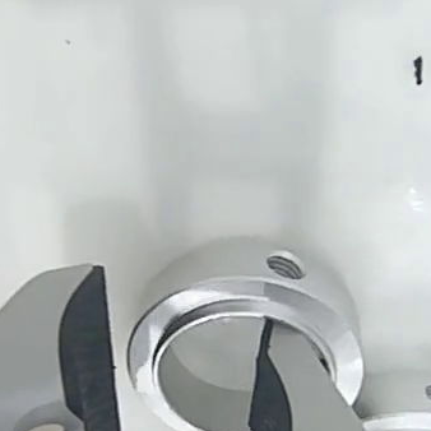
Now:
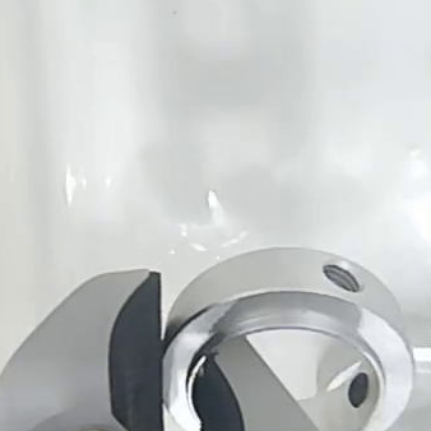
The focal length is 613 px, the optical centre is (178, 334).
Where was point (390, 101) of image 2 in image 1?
[356, 128]
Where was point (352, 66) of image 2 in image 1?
[301, 89]
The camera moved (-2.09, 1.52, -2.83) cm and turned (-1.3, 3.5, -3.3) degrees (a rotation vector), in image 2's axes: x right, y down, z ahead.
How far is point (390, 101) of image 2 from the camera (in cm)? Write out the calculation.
Match in image 1: (356, 128)
Lens distortion: small
Corrected for the turn = (356, 128) rotated by (1.3, -3.5, 3.3) degrees = (329, 125)
Parallax in x = 329 - 390 = -61 px
Pixels from centre = 329 - 178 = 151 px
Depth = (focal length · move right - pixels from centre · move ahead) / parallax = (613 · (-2.09) - 151 · (-2.83)) / (-61) = (-1281.17 - (-427.33)) / (-61) = -853.84 / (-61) = 14.0 cm
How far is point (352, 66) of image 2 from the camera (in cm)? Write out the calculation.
Match in image 1: (301, 89)
Lens distortion: small
Corrected for the turn = (301, 89) rotated by (1.3, -3.5, 3.3) degrees = (278, 82)
Parallax in x = 278 - 352 = -74 px
Pixels from centre = 278 - 178 = 100 px
Depth = (focal length · move right - pixels from centre · move ahead) / parallax = (613 · (-2.09) - 100 · (-2.83)) / (-74) = (-1281.17 - (-283)) / (-74) = -998.17 / (-74) = 13.5 cm
